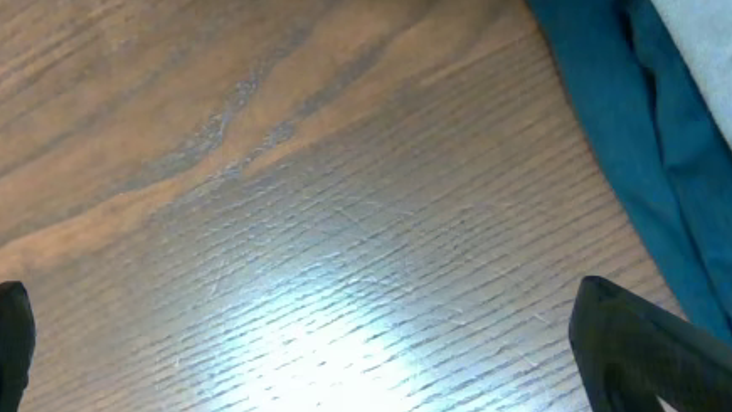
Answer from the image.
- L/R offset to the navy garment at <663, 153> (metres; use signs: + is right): 0.130
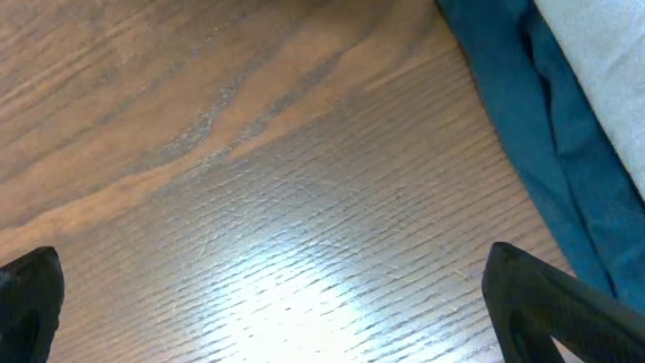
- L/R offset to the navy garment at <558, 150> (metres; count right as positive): 0.131
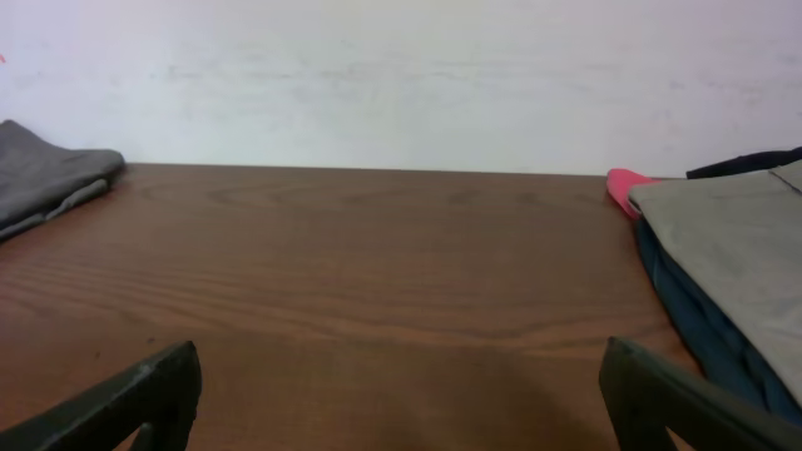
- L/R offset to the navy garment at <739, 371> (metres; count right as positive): 0.241
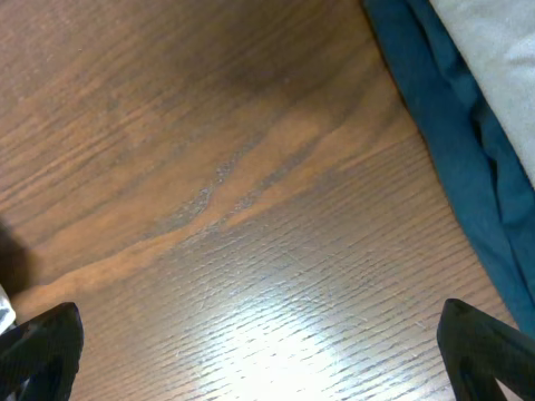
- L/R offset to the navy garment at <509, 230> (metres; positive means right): 0.134
